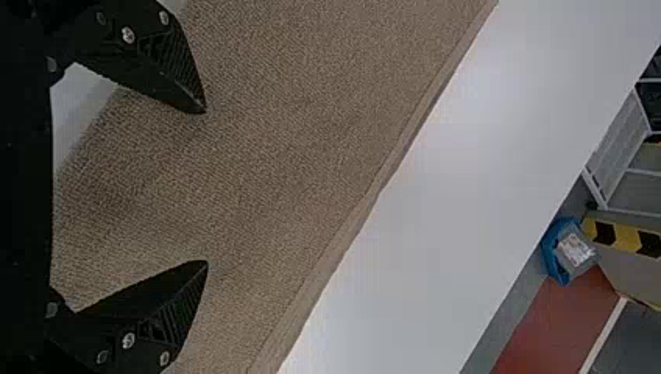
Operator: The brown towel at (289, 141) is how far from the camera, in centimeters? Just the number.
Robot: 21.5
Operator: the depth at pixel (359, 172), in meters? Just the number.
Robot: 0.243
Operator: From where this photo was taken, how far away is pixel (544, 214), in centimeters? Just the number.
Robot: 35.1
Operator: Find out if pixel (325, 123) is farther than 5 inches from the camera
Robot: yep
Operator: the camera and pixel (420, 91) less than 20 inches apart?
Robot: yep
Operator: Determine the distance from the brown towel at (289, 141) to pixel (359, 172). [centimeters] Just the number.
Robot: 5.7
